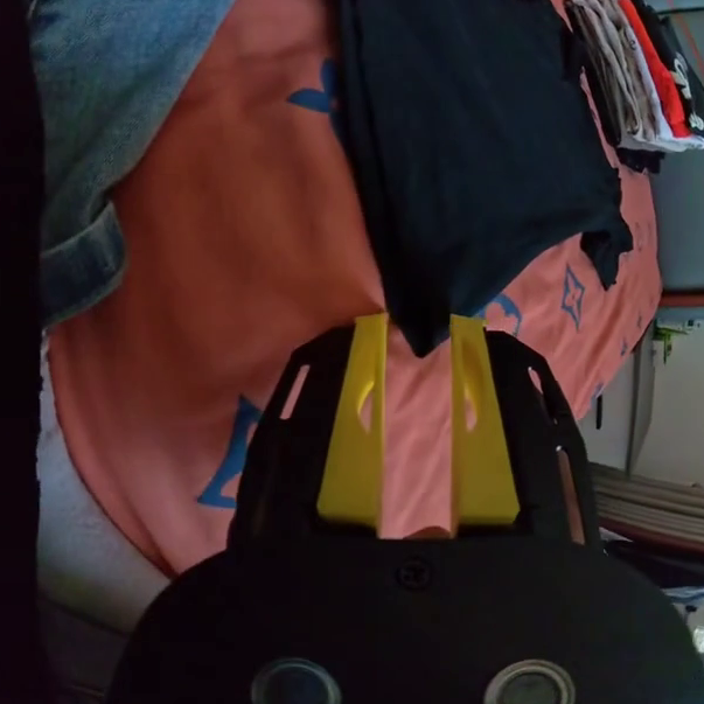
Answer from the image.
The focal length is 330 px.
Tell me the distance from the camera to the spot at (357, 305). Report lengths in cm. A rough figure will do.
Around 17 cm.
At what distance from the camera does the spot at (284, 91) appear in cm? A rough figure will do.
Around 14 cm.
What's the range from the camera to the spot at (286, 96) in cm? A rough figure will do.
Around 14 cm.
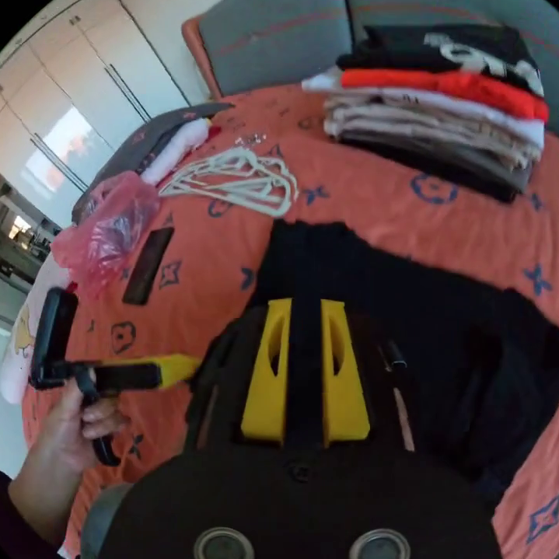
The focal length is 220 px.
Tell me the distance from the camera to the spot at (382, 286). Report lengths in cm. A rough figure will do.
Around 22 cm.
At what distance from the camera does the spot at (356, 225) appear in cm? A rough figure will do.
Around 29 cm.
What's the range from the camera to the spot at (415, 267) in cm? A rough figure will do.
Around 22 cm.
